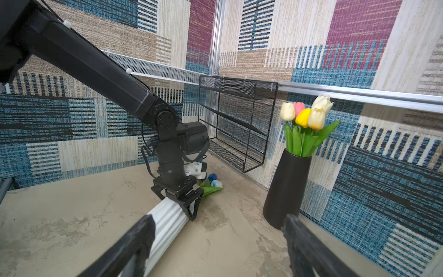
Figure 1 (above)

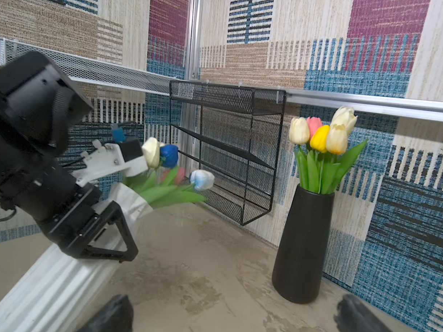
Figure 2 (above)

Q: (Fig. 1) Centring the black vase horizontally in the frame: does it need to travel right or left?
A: left
